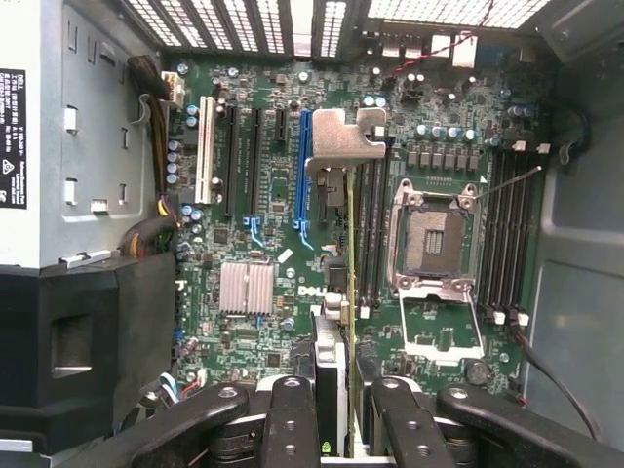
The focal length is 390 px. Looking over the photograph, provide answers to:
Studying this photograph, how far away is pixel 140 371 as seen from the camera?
0.832 feet

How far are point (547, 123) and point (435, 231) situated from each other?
13.2 centimetres

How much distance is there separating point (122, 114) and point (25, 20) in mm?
85

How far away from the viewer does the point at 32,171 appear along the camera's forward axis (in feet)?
0.59

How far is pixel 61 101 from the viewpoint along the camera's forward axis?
0.641 feet

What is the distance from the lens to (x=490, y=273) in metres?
0.33

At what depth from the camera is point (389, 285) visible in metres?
0.33

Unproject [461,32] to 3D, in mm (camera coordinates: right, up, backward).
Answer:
(114, 156, -288)

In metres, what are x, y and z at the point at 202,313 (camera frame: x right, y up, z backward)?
(-0.094, -0.065, -0.333)

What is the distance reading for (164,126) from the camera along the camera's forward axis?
0.31 m

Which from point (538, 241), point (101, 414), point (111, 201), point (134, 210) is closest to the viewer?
point (101, 414)

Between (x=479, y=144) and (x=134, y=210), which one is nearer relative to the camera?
(x=134, y=210)

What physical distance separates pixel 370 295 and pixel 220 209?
0.486 ft

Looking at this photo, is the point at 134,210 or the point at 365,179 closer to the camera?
the point at 134,210

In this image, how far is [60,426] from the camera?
199 mm

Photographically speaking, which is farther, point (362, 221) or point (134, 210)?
point (362, 221)

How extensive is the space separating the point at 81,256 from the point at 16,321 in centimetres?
4.7

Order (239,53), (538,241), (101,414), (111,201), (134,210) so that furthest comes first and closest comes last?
(538,241) > (239,53) > (134,210) > (111,201) > (101,414)

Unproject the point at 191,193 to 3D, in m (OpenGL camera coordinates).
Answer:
(-0.100, 0.038, -0.321)

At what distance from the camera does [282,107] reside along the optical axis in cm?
32.1

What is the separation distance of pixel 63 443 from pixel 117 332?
61mm

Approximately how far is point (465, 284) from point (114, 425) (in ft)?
0.92

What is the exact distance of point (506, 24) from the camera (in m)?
0.28
